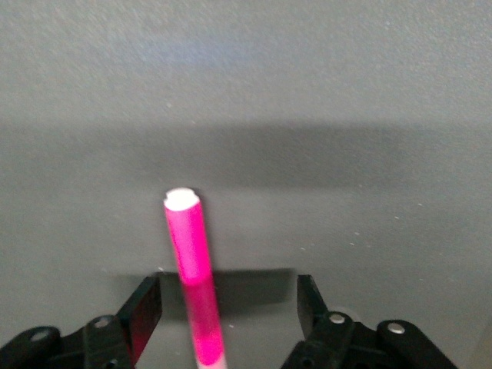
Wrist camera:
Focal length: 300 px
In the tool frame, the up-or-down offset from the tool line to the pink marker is 2.8 cm up.
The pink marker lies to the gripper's left.
